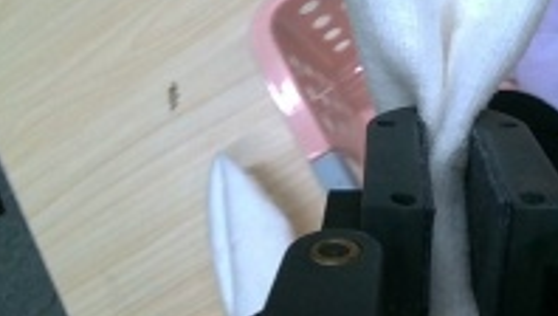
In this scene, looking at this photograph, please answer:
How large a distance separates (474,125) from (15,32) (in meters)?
0.35

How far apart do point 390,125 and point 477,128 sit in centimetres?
1.6

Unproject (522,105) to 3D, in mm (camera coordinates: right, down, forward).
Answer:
(111, -24, 264)

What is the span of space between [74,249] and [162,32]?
130mm

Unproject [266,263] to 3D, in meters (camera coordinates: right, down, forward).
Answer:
(-0.004, 0.049, 0.290)

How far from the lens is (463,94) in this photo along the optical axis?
113 mm

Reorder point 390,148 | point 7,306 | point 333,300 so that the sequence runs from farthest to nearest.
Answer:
point 7,306 → point 390,148 → point 333,300

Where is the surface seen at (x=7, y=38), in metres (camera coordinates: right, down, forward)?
(-0.158, -0.071, 0.402)

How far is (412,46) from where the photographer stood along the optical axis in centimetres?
11.8

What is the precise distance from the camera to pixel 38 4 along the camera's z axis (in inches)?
15.65

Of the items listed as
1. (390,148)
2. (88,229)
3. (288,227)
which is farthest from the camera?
(88,229)

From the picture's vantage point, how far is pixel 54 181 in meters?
0.38

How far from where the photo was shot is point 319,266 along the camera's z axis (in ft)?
0.24

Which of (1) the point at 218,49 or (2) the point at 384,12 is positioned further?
(1) the point at 218,49

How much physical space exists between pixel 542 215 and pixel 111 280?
1.022ft

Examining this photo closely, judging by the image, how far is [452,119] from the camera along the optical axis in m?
0.11

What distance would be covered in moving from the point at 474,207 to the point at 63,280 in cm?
31.5

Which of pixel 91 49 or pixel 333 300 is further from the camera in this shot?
pixel 91 49

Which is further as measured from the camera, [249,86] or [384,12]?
[249,86]

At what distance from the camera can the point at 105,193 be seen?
36.5 centimetres

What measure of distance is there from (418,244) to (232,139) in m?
0.26

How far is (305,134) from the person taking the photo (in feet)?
0.77

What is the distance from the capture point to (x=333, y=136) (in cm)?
24.3
